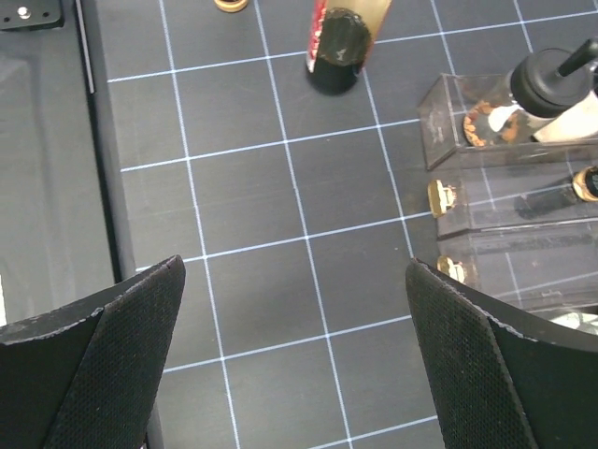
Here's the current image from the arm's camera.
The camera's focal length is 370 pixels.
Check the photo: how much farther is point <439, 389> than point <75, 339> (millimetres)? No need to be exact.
38 millimeters
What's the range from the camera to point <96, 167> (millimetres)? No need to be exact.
385 millimeters
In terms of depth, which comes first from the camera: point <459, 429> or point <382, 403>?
point <459, 429>
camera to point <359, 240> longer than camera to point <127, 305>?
yes
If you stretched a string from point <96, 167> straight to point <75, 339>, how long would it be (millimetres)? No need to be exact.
360 millimeters
